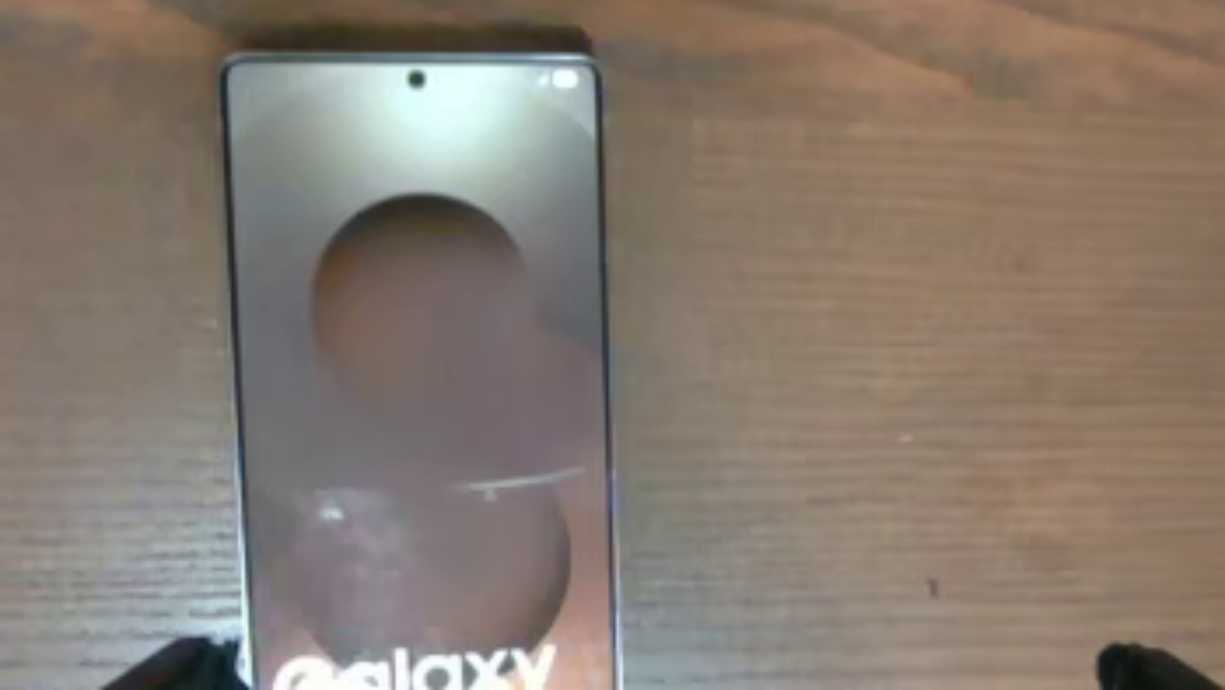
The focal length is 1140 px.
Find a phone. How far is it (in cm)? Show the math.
Location: (418, 229)
Endpoints: (239, 447), (607, 435)
Span in the image = √((607 − 239)² + (447 − 435)²) = 368 px
Actual span ≈ 7.4 cm
Distance = focal length × actual span / span in the image = 1140 × 7.4 / 368 = 22.9 cm
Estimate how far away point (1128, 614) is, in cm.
29.3
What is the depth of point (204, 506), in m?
0.233
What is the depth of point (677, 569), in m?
0.261
